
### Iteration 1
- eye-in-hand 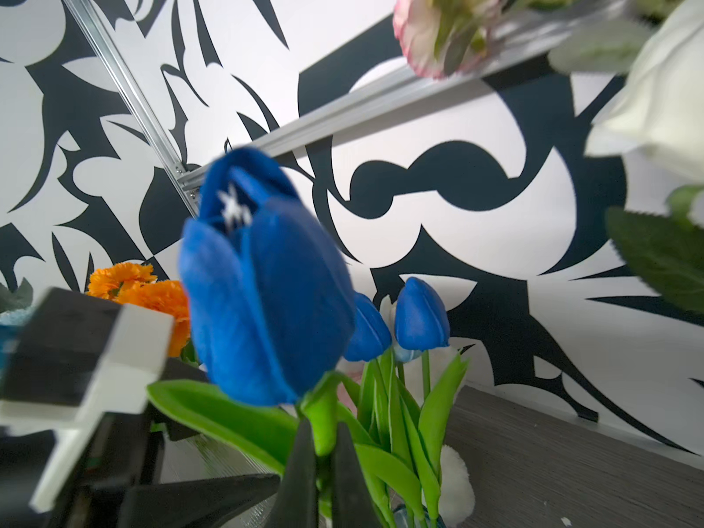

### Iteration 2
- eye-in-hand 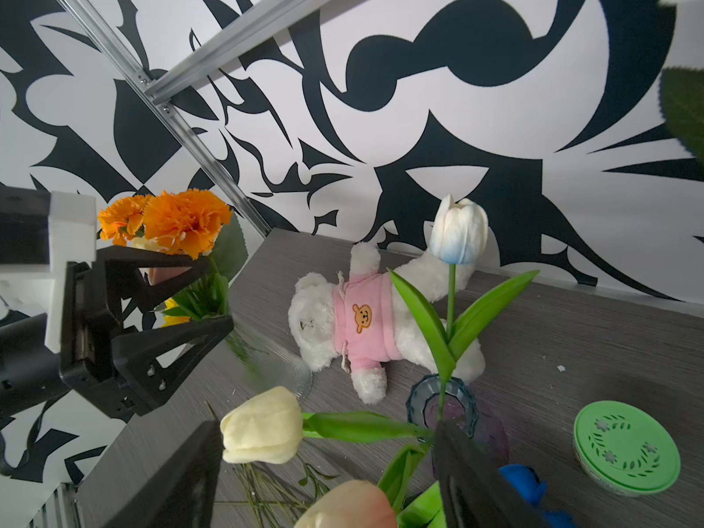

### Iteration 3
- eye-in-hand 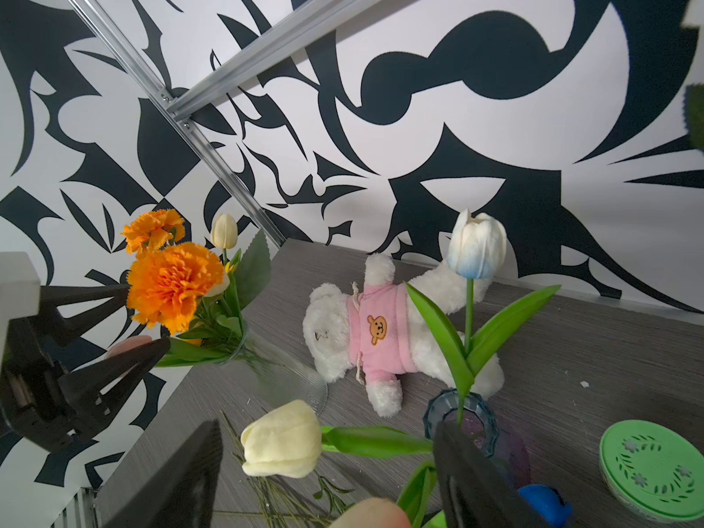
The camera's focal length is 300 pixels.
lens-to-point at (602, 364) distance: 356 mm
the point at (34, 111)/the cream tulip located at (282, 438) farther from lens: the point at (34, 111)
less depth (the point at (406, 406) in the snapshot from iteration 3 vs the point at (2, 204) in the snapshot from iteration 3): the point at (406, 406) in the snapshot from iteration 3
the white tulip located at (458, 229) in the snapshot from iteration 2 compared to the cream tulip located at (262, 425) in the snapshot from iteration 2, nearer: the cream tulip
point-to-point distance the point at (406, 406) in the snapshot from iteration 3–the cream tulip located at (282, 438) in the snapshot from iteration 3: 315 mm
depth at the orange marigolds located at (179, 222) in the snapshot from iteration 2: 255 mm
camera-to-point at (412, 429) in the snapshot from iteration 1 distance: 206 mm
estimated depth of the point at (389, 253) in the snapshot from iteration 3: 638 mm
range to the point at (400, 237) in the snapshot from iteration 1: 425 mm
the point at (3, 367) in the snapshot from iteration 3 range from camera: 197 mm
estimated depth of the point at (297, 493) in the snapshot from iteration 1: 64 mm
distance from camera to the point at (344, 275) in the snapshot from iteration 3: 662 mm
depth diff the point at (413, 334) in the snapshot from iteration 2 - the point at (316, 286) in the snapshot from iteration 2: -117 mm
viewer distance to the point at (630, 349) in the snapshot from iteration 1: 317 mm
